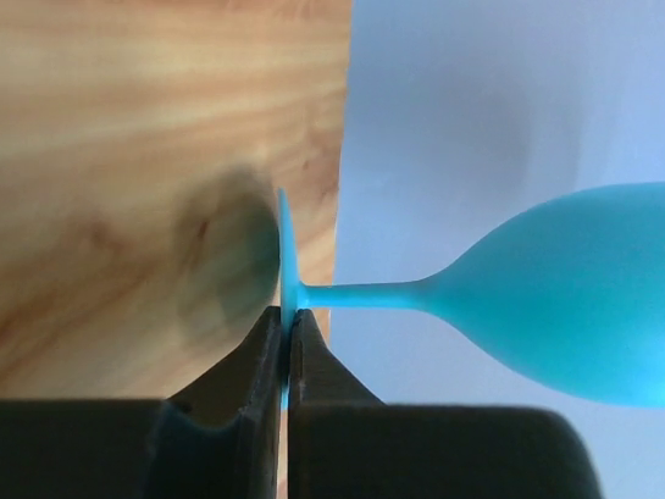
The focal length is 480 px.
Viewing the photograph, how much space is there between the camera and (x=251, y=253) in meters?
0.182

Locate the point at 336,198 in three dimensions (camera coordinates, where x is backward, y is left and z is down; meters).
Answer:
(-0.241, -0.002, -0.026)

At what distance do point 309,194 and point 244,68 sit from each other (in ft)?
0.235

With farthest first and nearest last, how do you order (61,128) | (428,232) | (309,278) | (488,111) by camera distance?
(428,232) → (488,111) → (309,278) → (61,128)

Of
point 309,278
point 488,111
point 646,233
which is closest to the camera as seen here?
point 646,233

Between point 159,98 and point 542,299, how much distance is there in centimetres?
12.6

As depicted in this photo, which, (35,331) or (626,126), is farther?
(626,126)

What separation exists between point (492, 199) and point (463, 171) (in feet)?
0.075

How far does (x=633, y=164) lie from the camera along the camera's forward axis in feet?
0.781

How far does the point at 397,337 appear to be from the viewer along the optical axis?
1.081 feet

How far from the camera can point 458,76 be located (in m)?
0.258

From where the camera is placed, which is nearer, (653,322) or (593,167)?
(653,322)

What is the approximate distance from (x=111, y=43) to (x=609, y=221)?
5.88 inches

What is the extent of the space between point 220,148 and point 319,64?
0.229 ft

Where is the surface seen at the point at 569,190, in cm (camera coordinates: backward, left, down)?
(-25.4, -12.4, -3.1)

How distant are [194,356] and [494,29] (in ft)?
0.698

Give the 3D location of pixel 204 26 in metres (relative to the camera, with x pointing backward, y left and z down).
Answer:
(-0.132, 0.036, -0.063)

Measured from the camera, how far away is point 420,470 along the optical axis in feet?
0.100

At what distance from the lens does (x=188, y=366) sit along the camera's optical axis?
161mm

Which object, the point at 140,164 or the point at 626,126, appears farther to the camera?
the point at 626,126

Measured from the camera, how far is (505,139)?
25.8cm

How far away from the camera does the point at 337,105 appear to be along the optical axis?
0.219 m

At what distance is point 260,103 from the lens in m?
0.165
